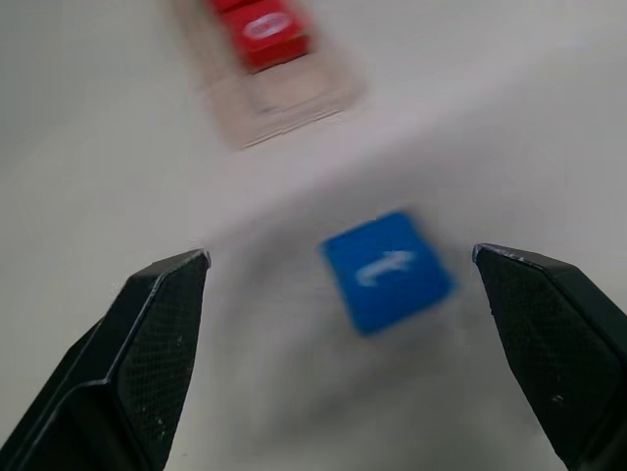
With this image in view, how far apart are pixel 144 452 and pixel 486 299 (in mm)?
88

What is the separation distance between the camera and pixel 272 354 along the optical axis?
0.105m

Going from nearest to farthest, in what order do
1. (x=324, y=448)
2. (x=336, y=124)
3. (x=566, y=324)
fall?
(x=566, y=324), (x=324, y=448), (x=336, y=124)

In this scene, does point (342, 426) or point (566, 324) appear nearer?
point (566, 324)

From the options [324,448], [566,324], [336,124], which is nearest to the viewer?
[566,324]

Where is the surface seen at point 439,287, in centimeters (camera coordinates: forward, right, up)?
(10.9, 3.7, -1.5)

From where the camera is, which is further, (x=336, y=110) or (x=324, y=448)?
(x=336, y=110)

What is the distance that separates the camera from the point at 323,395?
99 mm

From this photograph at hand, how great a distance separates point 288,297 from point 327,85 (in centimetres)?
8.7

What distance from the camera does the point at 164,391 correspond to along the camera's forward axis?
7.0 cm

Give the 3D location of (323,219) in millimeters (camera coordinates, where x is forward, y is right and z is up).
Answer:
(124, 5, 5)

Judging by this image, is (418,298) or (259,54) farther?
(259,54)

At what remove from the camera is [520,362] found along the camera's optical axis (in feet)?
0.264

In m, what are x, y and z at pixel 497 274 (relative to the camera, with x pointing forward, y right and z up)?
(0.090, 0.044, -0.009)

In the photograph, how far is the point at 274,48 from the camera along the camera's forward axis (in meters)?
0.158

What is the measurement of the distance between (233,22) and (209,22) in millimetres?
12

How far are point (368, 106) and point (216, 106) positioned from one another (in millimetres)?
59

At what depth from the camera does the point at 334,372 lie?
0.334 ft

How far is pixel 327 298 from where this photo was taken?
11.1 cm

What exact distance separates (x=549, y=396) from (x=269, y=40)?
15.3 centimetres

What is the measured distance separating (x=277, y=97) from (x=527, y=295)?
0.113 meters

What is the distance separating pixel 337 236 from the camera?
0.398 ft

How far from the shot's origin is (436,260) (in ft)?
0.370
